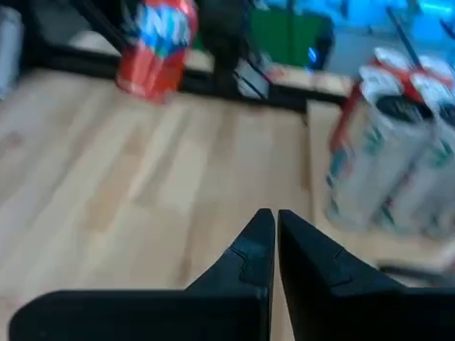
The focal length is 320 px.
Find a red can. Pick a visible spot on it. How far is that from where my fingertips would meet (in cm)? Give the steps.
Where the fingertips would meet: pixel (282, 224), depth ≈ 10.9 cm
Red can: pixel (151, 69), depth ≈ 34.0 cm
Forward = object depth - fingertip depth = 34.0 - 10.9 = 23.1 cm
Right of the fingertips ≈ -11.9 cm
Down from the fingertips ≈ -12.9 cm
Distance = √(forward² + right² + down²) = √(23.1² + (-11.9)² + (-12.9)²) = 29.0 cm
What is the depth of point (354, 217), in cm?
35.3
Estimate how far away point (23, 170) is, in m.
0.426
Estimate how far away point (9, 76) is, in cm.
54.0
